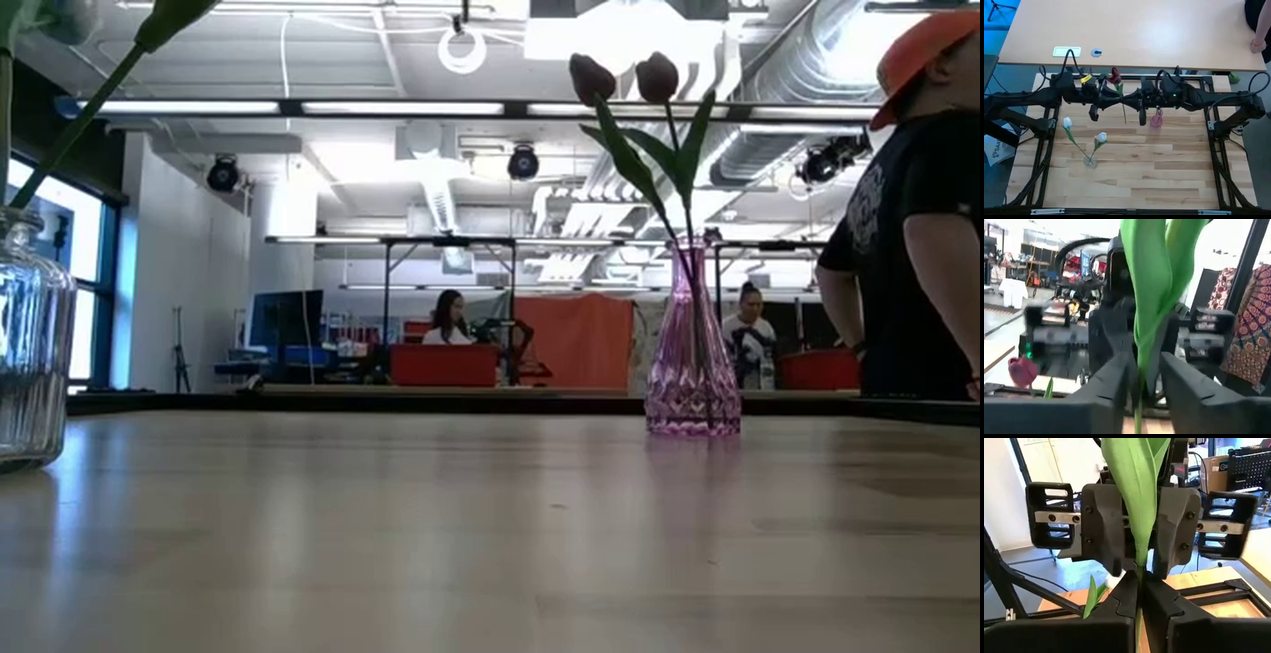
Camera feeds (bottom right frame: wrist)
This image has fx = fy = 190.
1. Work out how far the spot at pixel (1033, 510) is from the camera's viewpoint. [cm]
I'd estimate 15.9 cm.
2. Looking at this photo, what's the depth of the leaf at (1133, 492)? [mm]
The depth is 97 mm.
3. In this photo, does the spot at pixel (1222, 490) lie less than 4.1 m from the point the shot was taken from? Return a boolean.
true
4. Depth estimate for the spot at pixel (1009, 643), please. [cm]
About 3.5 cm from the camera.
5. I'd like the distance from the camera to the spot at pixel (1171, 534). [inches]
Close to 4.0 in.
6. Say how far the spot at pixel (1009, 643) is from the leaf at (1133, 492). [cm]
It's about 8.0 cm.
